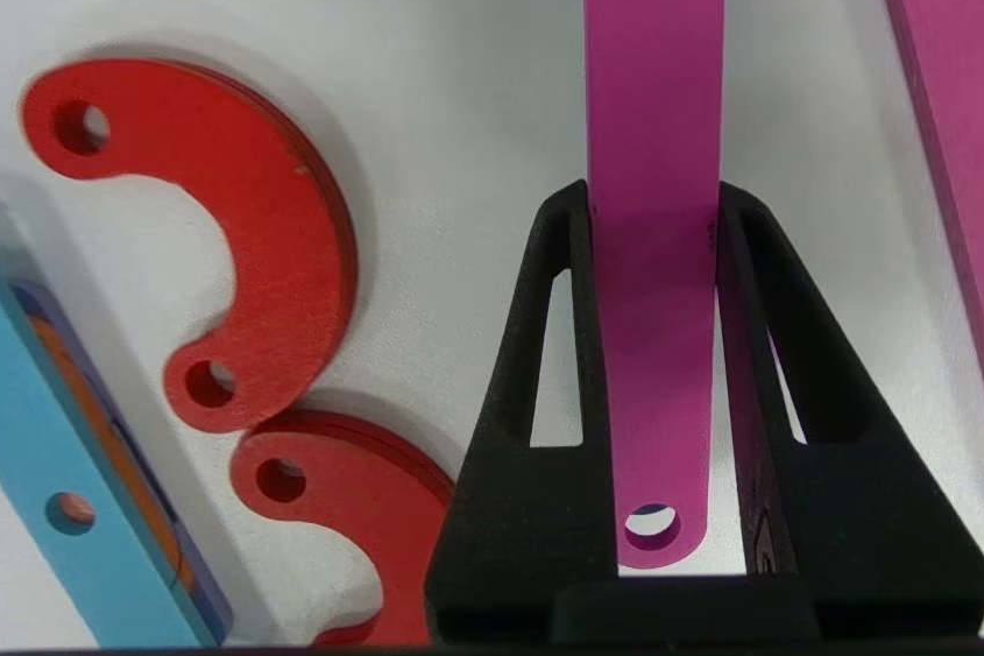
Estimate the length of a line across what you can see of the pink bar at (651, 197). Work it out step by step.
Actual size ≈ 2.0 cm
Endpoints: (588, 197), (719, 197)
Size in pixels = 719 - 588 = 131 px
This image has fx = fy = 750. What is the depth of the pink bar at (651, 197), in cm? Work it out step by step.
Depth = focal length × actual size / size in pixels = 750 × 2.0 / 131 = 11.5 cm
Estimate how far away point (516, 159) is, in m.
0.14
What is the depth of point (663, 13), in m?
0.10
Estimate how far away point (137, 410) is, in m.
0.15
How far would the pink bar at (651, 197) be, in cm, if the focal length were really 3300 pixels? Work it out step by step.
Depth = focal length × actual size / size in pixels = 3300 × 2.0 / 131 = 50.4 cm
